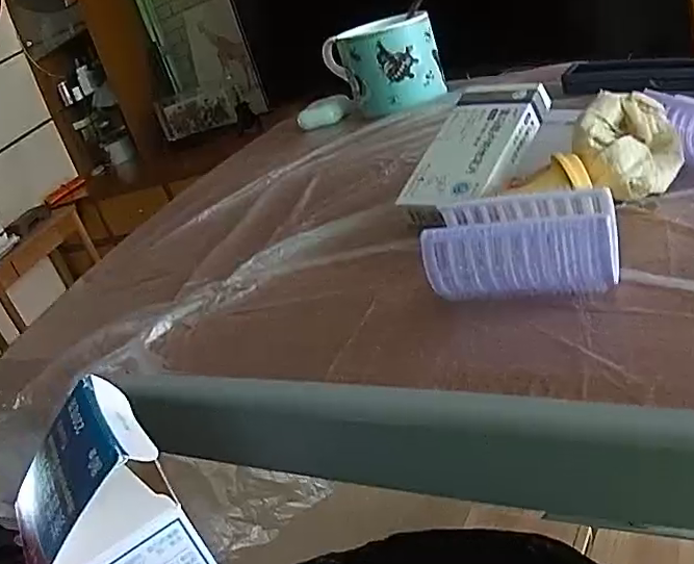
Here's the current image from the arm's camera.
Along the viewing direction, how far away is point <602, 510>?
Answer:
0.165 metres
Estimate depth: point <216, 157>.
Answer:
2.072 metres
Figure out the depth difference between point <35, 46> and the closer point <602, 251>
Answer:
2.382 metres
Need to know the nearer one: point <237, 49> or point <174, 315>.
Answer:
Point <174, 315>
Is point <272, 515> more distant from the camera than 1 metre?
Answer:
No
